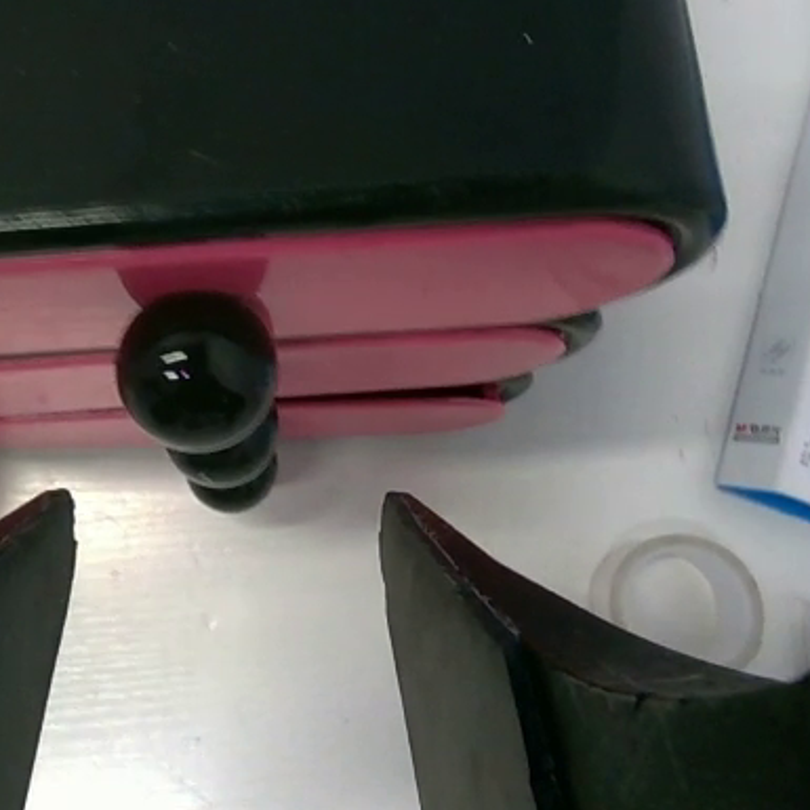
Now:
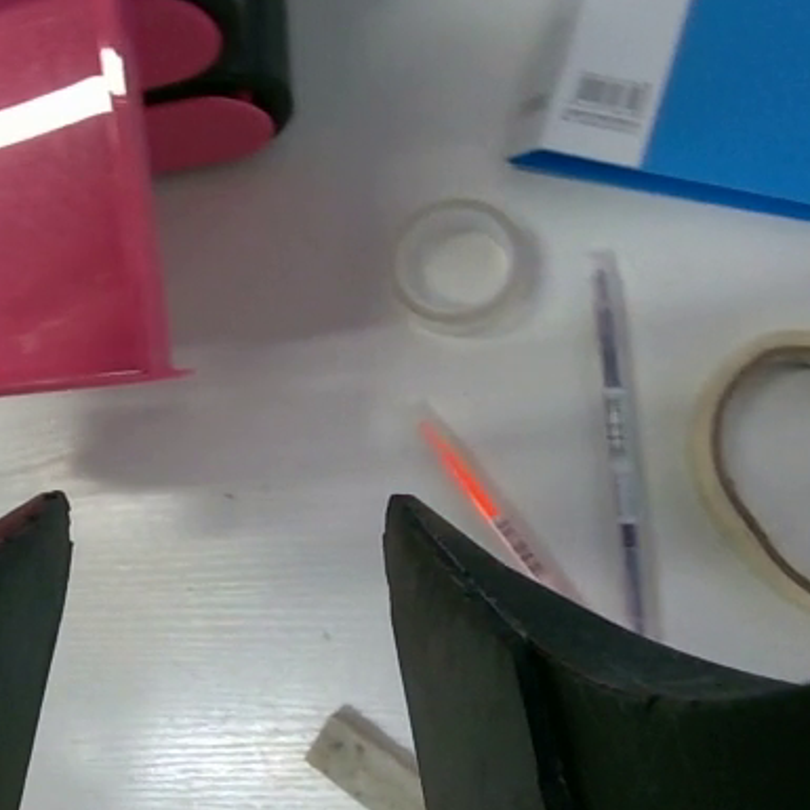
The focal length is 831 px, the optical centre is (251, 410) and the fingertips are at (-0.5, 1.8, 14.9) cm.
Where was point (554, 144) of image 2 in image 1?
[792, 489]
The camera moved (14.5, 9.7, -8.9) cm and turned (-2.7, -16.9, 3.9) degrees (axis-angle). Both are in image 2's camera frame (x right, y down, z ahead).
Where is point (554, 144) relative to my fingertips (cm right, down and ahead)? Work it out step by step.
Same point in image 1: (792, 489)
Lens distortion: small
Without the rotation = (792, 489) rotated by (2.7, 16.9, -3.9) degrees = (1242, 409)
Disparity in x = 1242 − 554 = 688 px
Pixels from centre = 1242 − 251 = 991 px
Depth = (focal length × move right − pixels from centre × move ahead) / disparity = (831 × 14.5 − 991 × (-8.9)) / 688 = (12049.5 − (-8819.9)) / 688 = 20869.4 / 688 = 30.3 cm
Right of the camera ≈ 11.1 cm
Down from the camera ≈ -9.8 cm
From the fingertips = (right, down, depth) − fingertips = (11.1, -9.8, 30.3) − (-0.5, 1.8, 14.9) = (11.6, -11.6, 15.4) cm
Between the fingers? no
